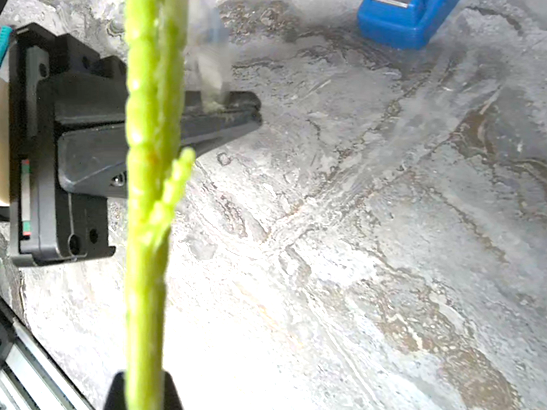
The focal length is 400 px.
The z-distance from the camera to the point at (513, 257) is 310 mm.
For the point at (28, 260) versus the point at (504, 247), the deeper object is the point at (504, 247).
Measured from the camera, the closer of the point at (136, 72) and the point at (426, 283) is the point at (136, 72).
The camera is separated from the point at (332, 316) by 327 mm.
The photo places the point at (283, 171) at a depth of 358 mm.
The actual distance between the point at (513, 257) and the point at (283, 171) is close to 153 mm.
